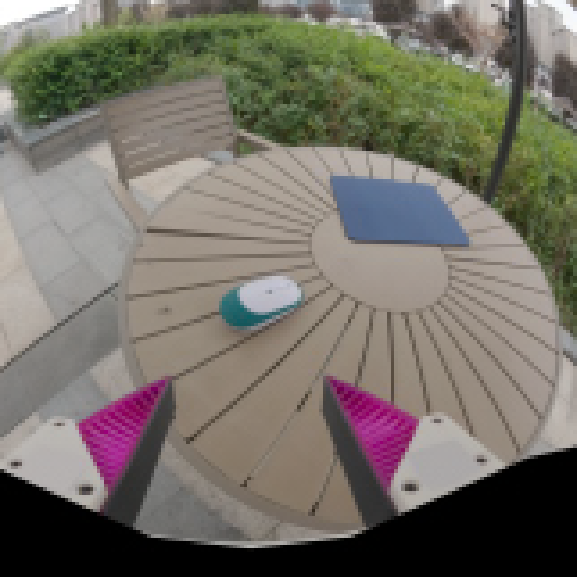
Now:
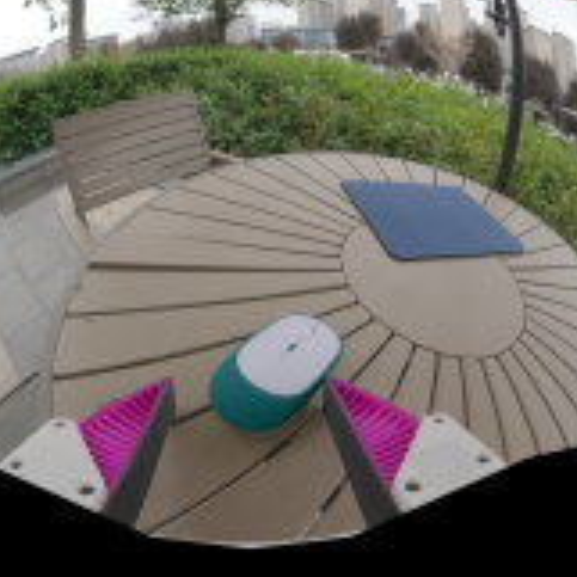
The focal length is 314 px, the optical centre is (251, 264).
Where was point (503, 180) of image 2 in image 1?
[495, 179]
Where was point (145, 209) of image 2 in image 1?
[184, 190]
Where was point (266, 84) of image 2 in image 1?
[296, 59]
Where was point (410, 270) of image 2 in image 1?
[358, 248]
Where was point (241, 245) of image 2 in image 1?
[248, 222]
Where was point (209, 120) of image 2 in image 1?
[239, 90]
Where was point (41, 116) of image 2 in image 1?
[76, 80]
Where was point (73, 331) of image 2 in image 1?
[139, 271]
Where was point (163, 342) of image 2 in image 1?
[195, 278]
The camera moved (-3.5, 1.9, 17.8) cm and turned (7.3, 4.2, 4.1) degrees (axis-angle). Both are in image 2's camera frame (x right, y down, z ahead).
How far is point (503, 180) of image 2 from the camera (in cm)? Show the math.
Same point in image 1: (495, 179)
Lens distortion: too large to triangulate
Depth ≈ 71.8 cm
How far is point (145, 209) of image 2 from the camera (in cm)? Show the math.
Same point in image 1: (184, 190)
Lens distortion: small
Corrected for the turn = (184, 190) rotated by (-7.3, -4.2, -4.1) degrees = (157, 236)
Parallax in y = 236 - 209 = 27 px
Pixels from centre = 236 - 264 = -28 px
Depth = (focal length * move down - pixels from centre * move ahead) / parallax = (314 * 1.9 - (-28) * 17.8) / 27 = (596.6 - (-498.4)) / 27 = 1095 / 27 = 40.6 cm
